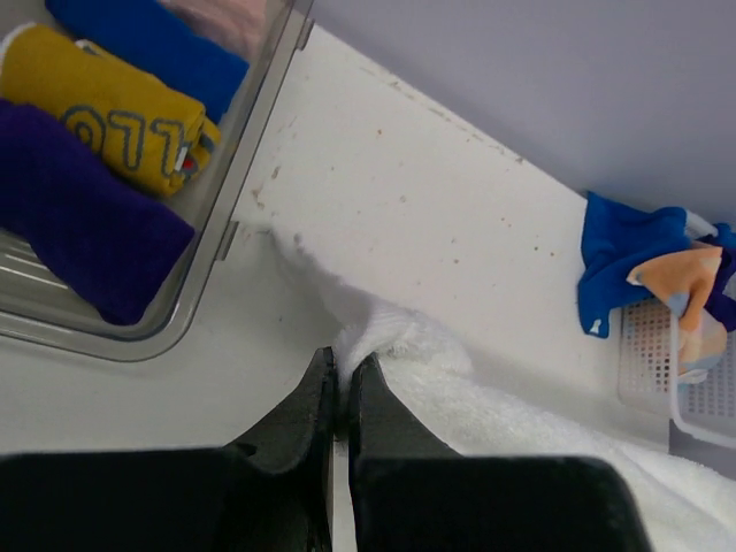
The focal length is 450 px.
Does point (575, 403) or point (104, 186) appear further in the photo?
point (575, 403)

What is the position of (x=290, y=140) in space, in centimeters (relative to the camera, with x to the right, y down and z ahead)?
(-9.3, -15.1, 48.7)

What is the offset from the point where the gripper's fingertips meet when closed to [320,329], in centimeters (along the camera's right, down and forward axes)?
(-5.0, 2.8, 32.5)

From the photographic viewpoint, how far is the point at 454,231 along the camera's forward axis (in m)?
0.591

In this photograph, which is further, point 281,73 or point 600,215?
point 600,215

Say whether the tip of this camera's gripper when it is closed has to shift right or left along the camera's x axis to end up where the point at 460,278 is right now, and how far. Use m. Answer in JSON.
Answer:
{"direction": "right", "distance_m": 0.119}

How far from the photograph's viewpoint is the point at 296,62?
504mm

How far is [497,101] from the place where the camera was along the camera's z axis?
60.1 centimetres

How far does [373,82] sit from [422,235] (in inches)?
7.90

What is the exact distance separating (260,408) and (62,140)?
0.898ft

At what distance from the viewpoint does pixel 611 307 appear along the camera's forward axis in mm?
696

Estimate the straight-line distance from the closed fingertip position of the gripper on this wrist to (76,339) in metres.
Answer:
0.240

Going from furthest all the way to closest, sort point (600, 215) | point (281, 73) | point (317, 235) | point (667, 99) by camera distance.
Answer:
point (600, 215) → point (667, 99) → point (317, 235) → point (281, 73)

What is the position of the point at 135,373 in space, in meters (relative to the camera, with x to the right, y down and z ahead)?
(-0.205, 0.080, 0.379)

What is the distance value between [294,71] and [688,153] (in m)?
0.553

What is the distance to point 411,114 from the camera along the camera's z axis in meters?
0.582

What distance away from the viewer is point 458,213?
23.57 inches

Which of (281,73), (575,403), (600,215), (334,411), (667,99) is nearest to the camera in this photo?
(334,411)

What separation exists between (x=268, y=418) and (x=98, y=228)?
0.984 ft

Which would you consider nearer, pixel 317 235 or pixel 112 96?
pixel 112 96

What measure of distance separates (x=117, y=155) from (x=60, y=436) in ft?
0.737

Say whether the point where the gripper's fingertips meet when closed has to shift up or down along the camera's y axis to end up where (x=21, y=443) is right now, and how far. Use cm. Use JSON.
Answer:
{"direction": "down", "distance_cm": 9.9}

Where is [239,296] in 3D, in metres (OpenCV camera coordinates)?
(-0.132, 0.016, 0.434)

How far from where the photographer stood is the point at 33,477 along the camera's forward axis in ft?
0.106

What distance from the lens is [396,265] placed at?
1.756 ft

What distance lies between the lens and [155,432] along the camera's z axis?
38.0 cm

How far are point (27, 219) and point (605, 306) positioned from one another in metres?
0.721
